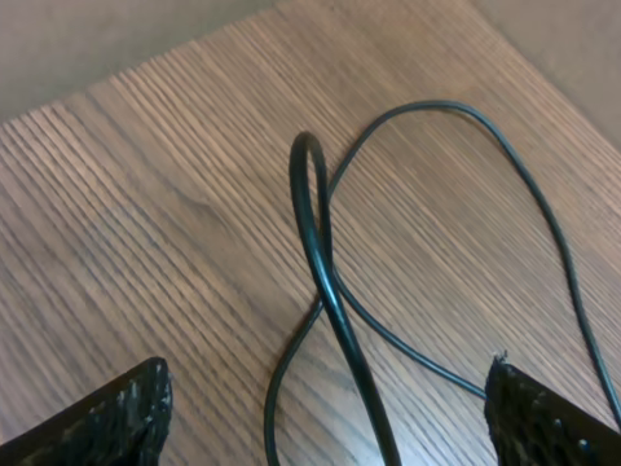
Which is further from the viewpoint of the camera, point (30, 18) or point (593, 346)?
point (593, 346)

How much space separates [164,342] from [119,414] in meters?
0.123

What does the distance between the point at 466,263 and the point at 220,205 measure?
13.9 cm

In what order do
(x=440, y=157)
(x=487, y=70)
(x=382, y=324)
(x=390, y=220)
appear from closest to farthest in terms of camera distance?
(x=382, y=324), (x=390, y=220), (x=440, y=157), (x=487, y=70)

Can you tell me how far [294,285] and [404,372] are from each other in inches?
2.73

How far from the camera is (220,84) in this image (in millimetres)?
248

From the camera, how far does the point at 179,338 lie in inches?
7.63

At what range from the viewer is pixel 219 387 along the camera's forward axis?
189mm

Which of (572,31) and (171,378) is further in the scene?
(572,31)

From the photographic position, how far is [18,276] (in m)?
0.192

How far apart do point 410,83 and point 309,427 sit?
0.711 feet

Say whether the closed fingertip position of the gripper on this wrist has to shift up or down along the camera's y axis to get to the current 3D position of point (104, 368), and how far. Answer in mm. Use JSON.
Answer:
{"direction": "down", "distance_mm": 24}

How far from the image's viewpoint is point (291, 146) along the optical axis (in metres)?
0.235

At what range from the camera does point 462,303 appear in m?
0.224

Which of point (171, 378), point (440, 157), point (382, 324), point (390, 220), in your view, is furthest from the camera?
point (440, 157)

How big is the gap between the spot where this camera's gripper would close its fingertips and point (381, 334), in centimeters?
11.9

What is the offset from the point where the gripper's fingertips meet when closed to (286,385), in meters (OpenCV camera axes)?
(-0.016, 0.036, 0.099)

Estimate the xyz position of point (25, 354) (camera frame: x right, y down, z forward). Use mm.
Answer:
(-119, 51, 182)

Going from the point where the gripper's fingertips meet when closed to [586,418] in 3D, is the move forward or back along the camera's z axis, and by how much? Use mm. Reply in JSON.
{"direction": "back", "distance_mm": 31}

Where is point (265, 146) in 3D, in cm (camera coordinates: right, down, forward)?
(-2.5, -4.8, 23.8)

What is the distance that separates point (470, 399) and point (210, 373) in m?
0.127

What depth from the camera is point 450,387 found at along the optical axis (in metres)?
0.206

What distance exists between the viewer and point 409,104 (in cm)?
26.5

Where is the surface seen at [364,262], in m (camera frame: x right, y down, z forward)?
(0.029, 0.015, 0.223)

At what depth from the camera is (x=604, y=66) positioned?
26.8 cm

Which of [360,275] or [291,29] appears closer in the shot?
[360,275]

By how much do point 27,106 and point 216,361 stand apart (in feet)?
0.525
